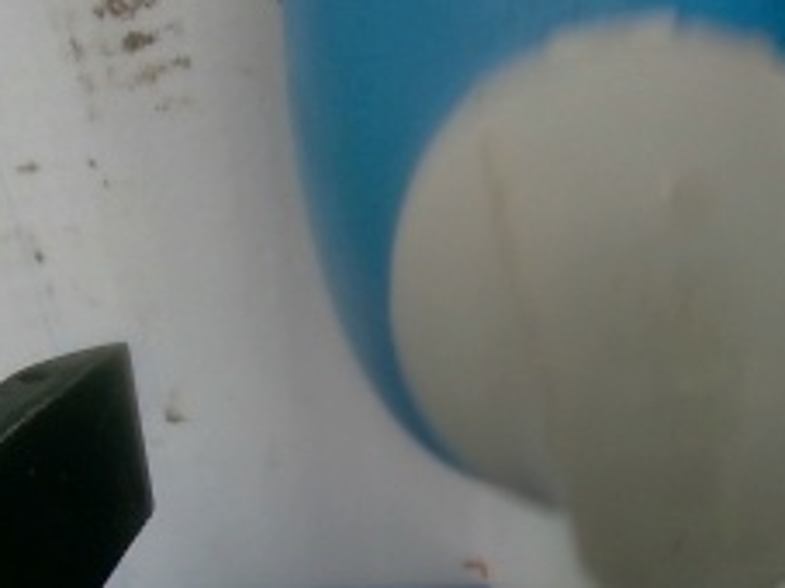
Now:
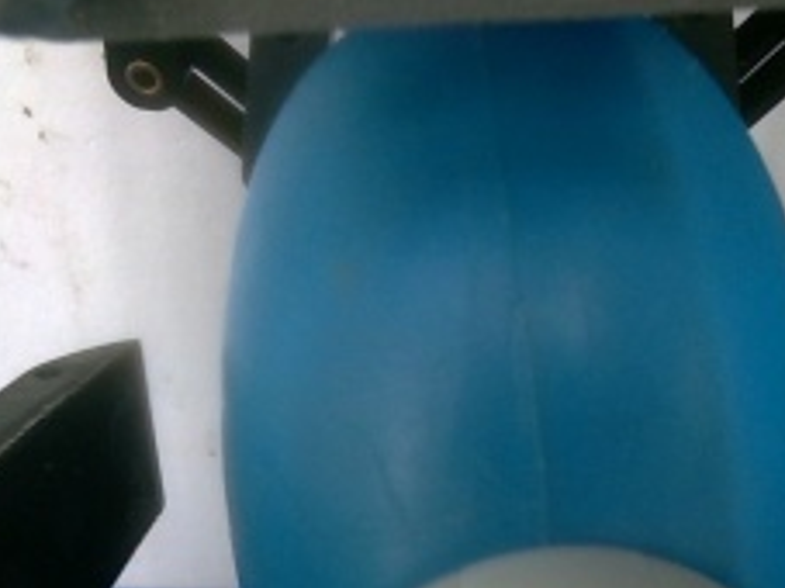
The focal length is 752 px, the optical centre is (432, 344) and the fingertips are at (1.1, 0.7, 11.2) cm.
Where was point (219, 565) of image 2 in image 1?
[285, 568]
